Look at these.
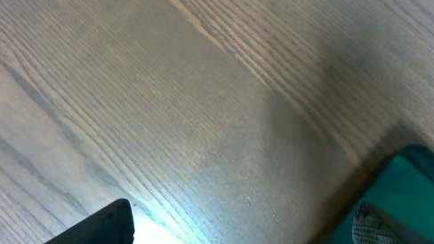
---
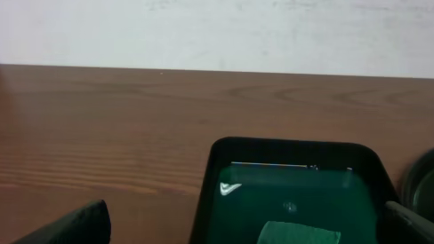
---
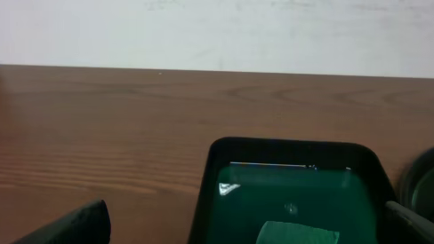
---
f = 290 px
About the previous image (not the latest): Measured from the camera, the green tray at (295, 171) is 13.4 inches away.
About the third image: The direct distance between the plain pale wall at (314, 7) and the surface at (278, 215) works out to 16.2 inches.
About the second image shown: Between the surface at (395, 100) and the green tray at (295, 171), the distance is 11.2 inches.
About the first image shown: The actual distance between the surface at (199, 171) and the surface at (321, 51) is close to 8.0 inches.
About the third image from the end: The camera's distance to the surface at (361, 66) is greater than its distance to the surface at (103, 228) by 10.0 inches.
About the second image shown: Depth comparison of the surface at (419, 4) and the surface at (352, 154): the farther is the surface at (419, 4).
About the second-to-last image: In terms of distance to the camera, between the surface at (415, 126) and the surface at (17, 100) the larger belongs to the surface at (17, 100).
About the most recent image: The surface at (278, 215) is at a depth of 11.4 inches.
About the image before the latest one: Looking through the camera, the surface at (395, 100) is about 19.1 inches away.
